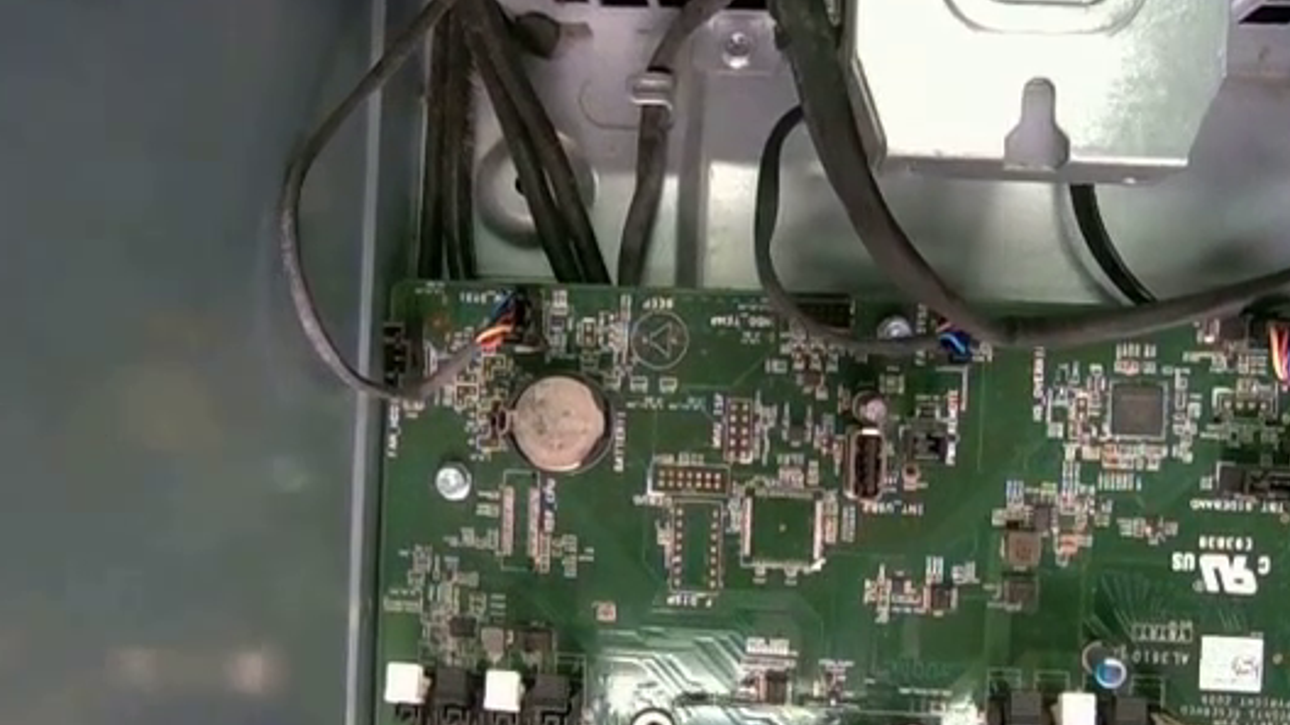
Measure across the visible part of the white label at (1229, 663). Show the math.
Actual size: about 1.3 cm
Opposite edges: (1201, 662), (1262, 666)
Apparent size = sqrt((1262 - 1201)^2 + (666 - 662)^2) = 61 px
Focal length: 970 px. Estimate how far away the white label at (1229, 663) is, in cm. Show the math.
Distance from the camera = focal length * actual size / apparent size = 970 * 1.3 / 61 = 20.7 cm
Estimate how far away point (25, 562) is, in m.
0.12
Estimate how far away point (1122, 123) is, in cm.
12.4
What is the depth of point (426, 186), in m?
0.23
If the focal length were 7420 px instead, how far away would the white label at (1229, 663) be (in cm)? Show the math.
Distance from the camera = focal length * actual size / apparent size = 7420 * 1.3 / 61 = 158.1 cm
